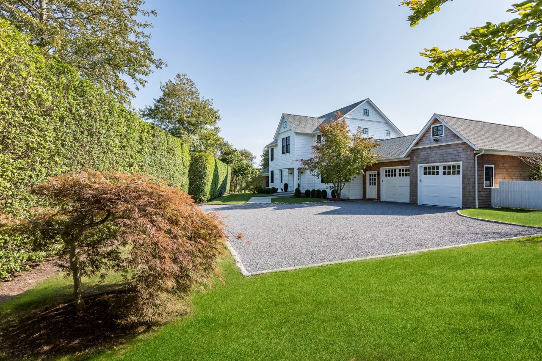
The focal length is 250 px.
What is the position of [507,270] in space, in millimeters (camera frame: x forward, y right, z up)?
(4387, 4148, -1577)

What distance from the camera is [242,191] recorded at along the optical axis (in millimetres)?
35375

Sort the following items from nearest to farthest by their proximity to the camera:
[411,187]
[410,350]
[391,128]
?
[410,350] < [411,187] < [391,128]

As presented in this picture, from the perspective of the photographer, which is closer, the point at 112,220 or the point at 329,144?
the point at 112,220

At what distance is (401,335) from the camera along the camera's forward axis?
2.64 m

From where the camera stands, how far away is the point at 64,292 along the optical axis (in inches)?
144

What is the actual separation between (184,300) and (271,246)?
3.57 metres

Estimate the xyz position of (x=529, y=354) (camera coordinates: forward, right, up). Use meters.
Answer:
(2.34, 2.42, -1.63)

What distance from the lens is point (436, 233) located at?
7.55 metres

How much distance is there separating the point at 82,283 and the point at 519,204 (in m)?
17.7

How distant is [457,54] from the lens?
7.83 feet

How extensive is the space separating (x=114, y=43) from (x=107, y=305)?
11.1 metres

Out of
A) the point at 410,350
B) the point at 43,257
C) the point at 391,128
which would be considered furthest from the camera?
the point at 391,128

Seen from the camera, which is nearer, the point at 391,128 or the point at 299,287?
the point at 299,287

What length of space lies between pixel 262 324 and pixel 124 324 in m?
1.56

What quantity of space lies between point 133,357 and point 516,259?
21.8 ft

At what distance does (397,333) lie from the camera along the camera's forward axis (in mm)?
2686

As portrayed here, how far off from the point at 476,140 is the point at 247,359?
1559 centimetres

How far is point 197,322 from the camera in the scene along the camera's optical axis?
9.66ft

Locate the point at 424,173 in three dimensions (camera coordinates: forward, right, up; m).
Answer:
(15.18, 9.31, 0.41)

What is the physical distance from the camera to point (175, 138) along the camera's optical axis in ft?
38.8

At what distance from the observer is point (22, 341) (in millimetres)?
2549

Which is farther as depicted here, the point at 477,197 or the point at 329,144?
the point at 329,144
